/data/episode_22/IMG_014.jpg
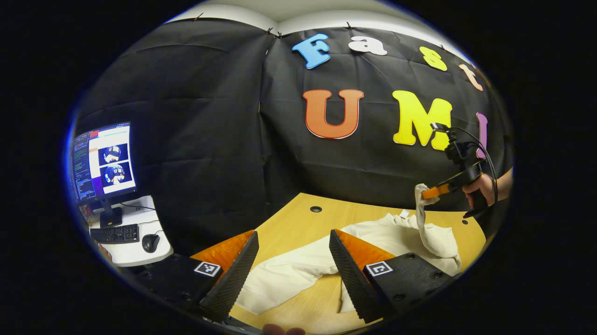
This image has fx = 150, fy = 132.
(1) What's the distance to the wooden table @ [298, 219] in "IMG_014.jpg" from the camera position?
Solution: 0.519 m
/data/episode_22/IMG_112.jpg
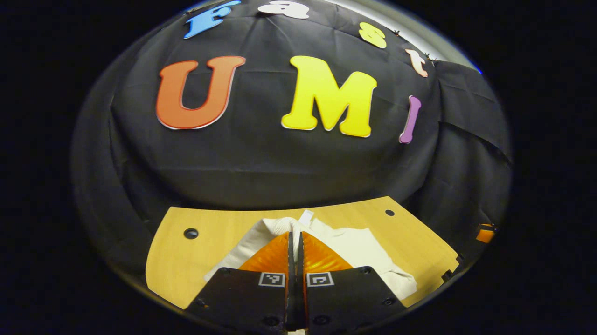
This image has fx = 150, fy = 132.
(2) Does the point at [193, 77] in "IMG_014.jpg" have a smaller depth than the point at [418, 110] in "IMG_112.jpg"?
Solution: Yes
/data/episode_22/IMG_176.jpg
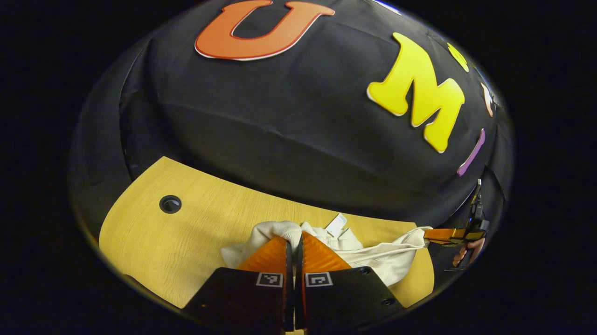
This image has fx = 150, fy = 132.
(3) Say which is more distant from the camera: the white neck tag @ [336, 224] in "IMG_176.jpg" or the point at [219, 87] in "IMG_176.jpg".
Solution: The white neck tag @ [336, 224] in "IMG_176.jpg"
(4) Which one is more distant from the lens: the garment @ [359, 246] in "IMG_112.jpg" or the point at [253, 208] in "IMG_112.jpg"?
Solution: The point at [253, 208] in "IMG_112.jpg"
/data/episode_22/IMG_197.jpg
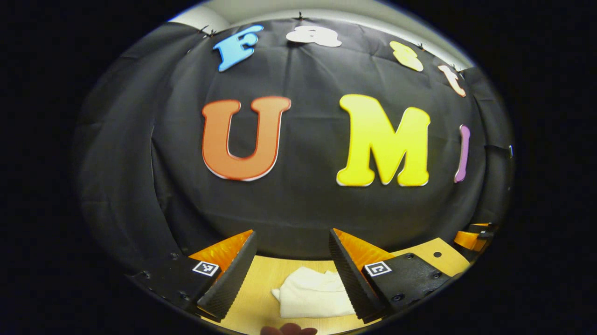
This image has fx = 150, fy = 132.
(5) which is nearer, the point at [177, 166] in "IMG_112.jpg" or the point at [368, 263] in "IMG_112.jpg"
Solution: The point at [368, 263] in "IMG_112.jpg"
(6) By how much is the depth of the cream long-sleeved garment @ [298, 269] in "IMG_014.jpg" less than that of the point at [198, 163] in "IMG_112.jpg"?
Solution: 0.144 m
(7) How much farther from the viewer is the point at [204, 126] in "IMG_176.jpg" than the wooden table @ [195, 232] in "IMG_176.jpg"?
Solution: 0.085 m
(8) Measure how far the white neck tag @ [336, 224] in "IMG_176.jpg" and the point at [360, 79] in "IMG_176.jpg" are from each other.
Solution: 0.411 m
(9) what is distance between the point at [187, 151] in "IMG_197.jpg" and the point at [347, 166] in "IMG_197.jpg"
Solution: 0.527 m
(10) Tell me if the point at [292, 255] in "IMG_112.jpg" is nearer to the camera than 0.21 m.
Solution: Yes
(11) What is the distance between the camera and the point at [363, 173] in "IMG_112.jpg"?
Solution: 0.615 m
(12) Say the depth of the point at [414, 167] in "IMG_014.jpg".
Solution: 0.554 m
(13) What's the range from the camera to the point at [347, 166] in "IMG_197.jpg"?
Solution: 0.403 m
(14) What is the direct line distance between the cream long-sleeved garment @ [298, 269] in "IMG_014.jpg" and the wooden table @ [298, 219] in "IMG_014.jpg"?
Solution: 0.253 m
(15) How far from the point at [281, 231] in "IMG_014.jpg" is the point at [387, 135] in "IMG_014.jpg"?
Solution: 0.634 m
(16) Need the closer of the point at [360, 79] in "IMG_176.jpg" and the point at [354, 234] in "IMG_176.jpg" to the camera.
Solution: The point at [360, 79] in "IMG_176.jpg"
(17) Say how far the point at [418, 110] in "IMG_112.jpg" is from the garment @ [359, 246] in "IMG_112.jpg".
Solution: 0.788 m
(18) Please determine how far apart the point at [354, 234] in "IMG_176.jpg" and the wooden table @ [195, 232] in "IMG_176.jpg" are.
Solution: 0.396 m
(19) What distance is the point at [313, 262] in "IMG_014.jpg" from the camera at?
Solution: 0.294 m
